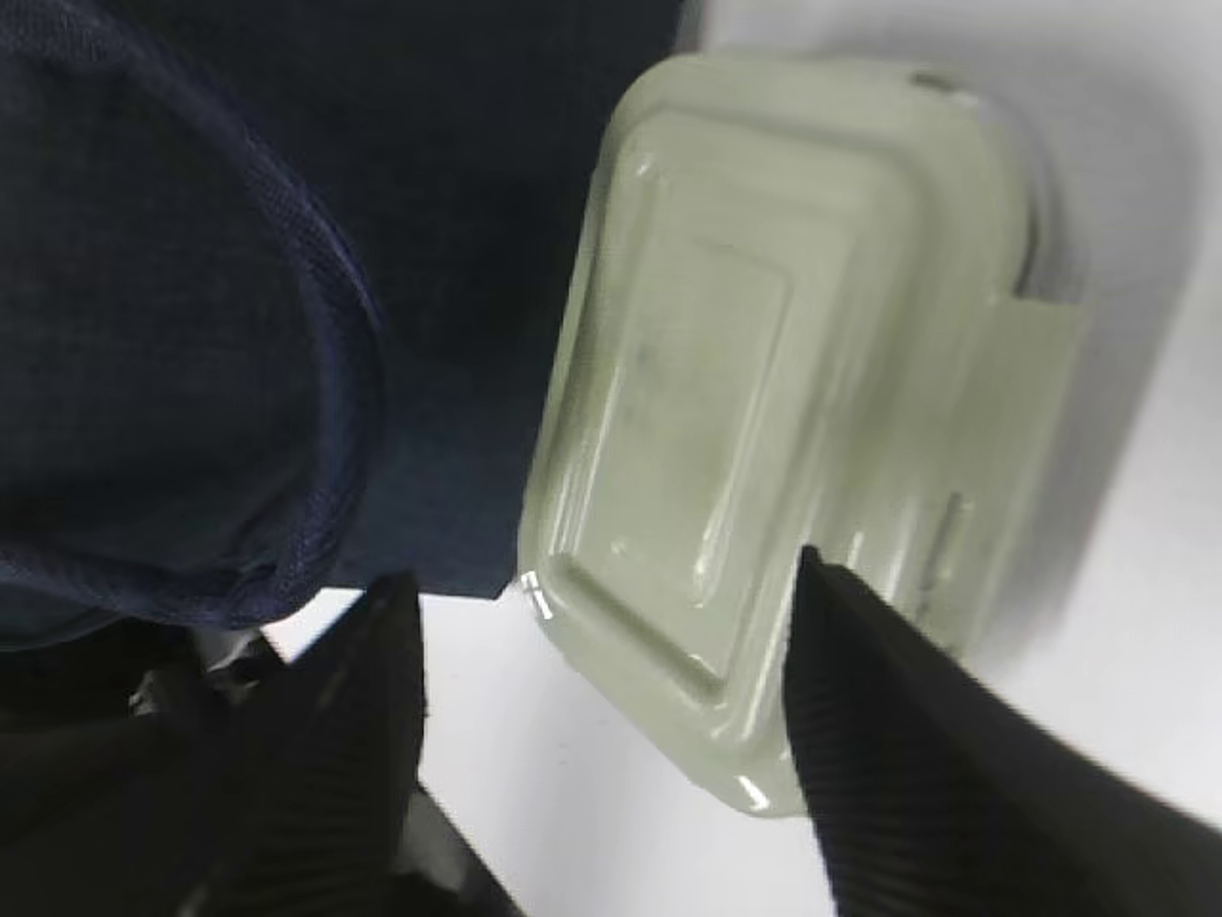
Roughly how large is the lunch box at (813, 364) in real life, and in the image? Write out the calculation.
Physical span ≈ 13.9 cm
Edges: (720, 799), (879, 61)
Apparent span = √((879 − 720)² + (799 − 61)²) = 755 px
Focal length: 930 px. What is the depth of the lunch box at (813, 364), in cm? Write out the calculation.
Distance = focal length × physical span / apparent span = 930 × 13.9 / 755 = 17.1 cm
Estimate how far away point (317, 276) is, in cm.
17.2
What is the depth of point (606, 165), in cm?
20.9
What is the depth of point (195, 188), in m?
0.189
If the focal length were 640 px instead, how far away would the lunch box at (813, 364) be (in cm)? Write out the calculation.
Distance = focal length × physical span / apparent span = 640 × 13.9 / 755 = 11.8 cm
